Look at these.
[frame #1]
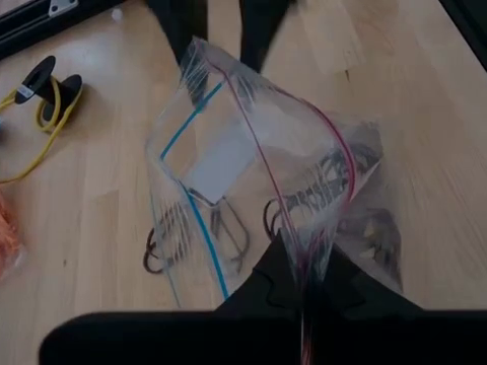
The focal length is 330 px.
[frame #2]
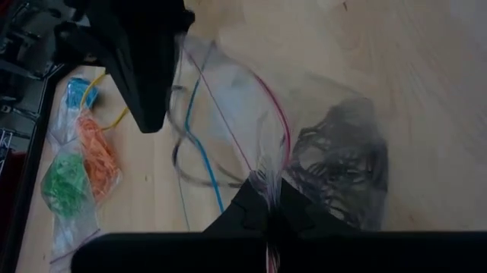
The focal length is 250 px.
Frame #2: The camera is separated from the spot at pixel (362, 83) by 0.215 m.
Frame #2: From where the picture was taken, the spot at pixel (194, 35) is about 0.366 m away.
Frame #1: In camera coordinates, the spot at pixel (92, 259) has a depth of 0.305 m.
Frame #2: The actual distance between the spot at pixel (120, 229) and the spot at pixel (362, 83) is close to 0.329 m.
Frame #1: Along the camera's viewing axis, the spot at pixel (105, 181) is 0.338 m out.
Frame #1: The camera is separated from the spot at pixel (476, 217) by 0.198 m.
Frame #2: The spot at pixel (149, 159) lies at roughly 0.331 m from the camera.
